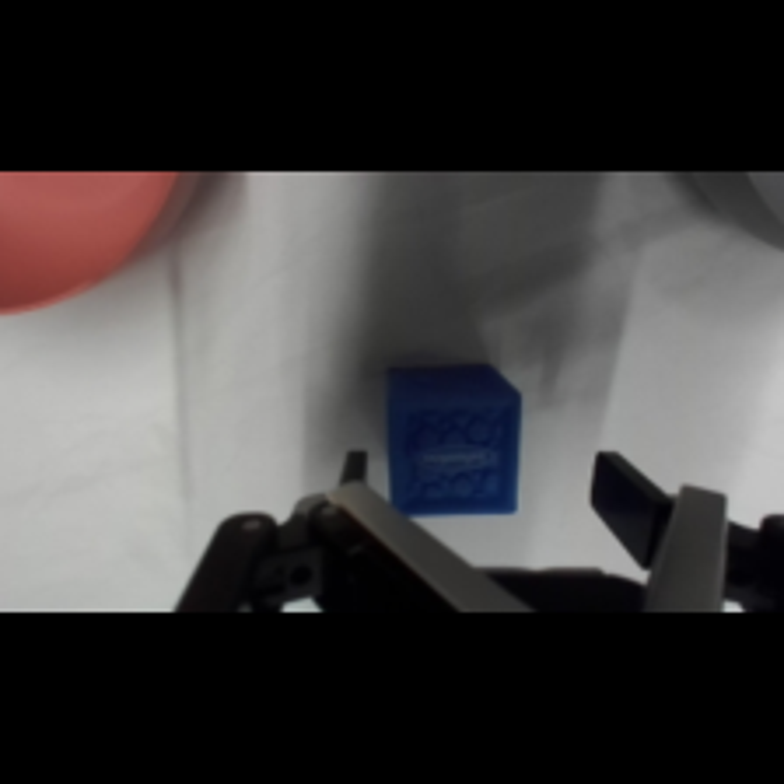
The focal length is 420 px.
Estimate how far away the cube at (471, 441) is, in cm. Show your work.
True size ≈ 5.5 cm
Endpoints: (390, 441), (519, 441)
Size in the image = 519 − 390 = 129 px
Distance from the camera = focal length × true size ÷ size in the image = 420 × 5.5 ÷ 129 = 17.9 cm
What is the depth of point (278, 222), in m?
0.201
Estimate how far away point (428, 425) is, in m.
0.177
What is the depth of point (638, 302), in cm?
21.4
